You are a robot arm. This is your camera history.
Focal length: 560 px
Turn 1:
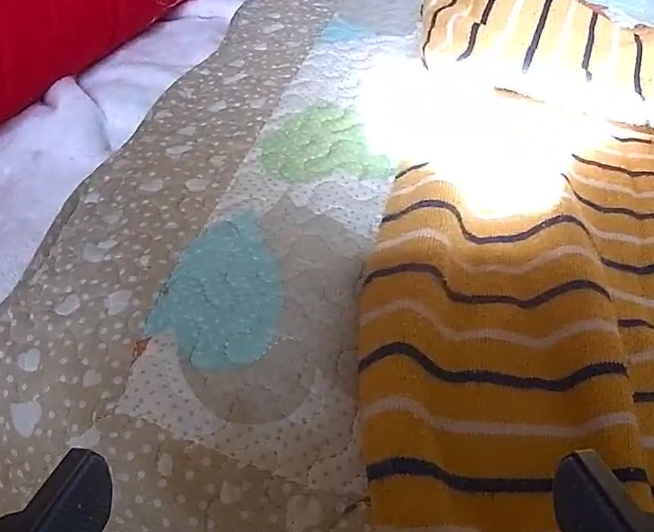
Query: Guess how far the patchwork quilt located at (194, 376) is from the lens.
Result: 8.5 inches
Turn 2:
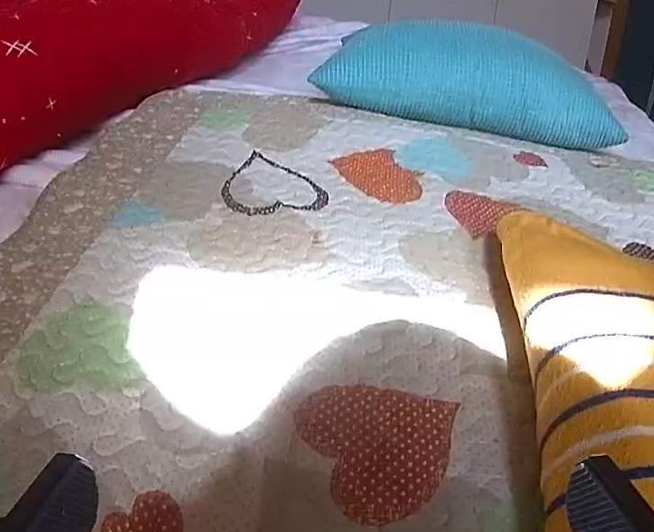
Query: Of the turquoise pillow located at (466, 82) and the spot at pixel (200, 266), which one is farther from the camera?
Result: the turquoise pillow located at (466, 82)
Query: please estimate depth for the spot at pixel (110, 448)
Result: 10.4 inches
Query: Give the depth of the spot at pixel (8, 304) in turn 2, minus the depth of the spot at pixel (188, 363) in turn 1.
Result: 5.2 inches
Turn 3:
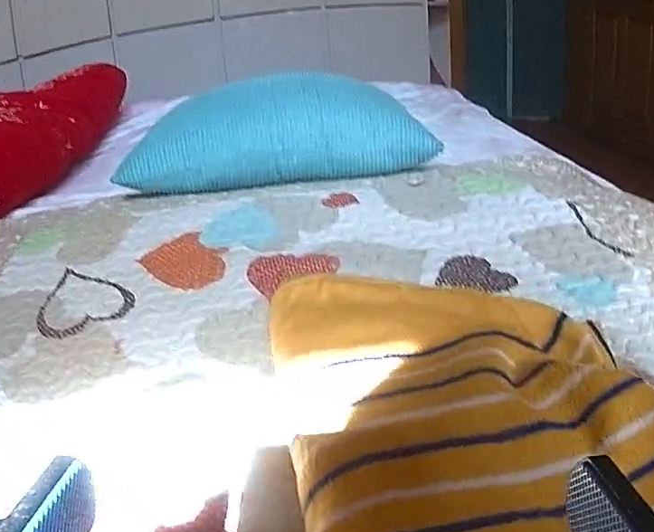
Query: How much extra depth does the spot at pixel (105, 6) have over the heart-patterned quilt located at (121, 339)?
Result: 58.7 inches
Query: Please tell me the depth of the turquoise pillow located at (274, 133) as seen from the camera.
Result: 28.0 inches
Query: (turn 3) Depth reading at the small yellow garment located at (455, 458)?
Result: 9.3 inches
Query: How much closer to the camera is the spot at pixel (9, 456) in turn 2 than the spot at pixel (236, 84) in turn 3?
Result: 21.8 inches
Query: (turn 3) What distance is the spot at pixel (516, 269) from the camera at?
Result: 20.0 inches
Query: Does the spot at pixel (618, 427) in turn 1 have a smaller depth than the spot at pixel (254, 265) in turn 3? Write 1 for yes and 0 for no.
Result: 1
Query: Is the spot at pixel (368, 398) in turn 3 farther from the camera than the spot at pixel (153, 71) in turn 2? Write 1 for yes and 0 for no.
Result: 0
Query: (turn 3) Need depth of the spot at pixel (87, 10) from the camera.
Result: 76.5 inches
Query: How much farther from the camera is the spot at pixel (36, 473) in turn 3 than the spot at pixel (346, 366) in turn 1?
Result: 4.0 inches
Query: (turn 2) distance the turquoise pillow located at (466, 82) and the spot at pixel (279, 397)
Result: 21.1 inches
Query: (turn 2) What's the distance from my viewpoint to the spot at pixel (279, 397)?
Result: 12.2 inches
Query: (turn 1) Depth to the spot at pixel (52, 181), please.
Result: 13.7 inches
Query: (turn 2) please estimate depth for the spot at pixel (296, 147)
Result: 24.7 inches
